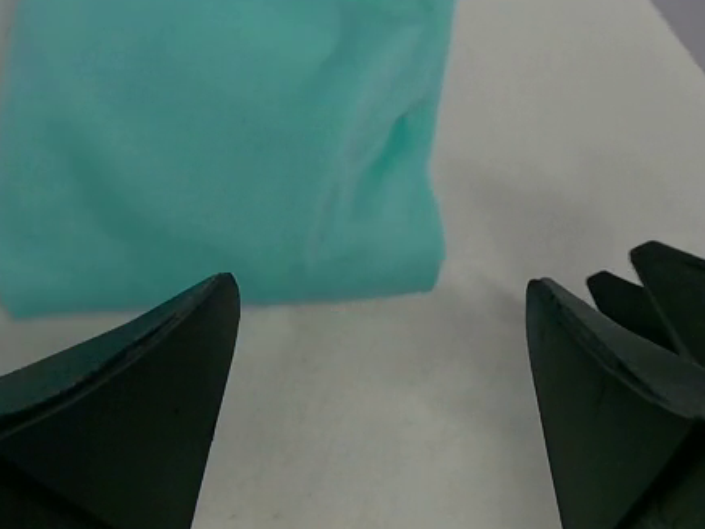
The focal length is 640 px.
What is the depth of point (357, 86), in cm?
32.8
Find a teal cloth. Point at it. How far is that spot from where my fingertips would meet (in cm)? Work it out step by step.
Where the fingertips would meet: at (383, 288), depth ~ 14.9 cm
Teal cloth: at (220, 95), depth ~ 28.1 cm
Ahead = object depth - fingertip depth = 28.1 - 14.9 = 13.2 cm
Right of the fingertips ~ -7.7 cm
Down from the fingertips ~ -7.0 cm
Straight-line distance = sqrt(ahead**2 + right**2 + down**2) = sqrt(13.2**2 + (-7.7)**2 + (-7.0)**2) = 16.8 cm
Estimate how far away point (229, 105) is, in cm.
28.2
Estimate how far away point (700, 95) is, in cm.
67.5
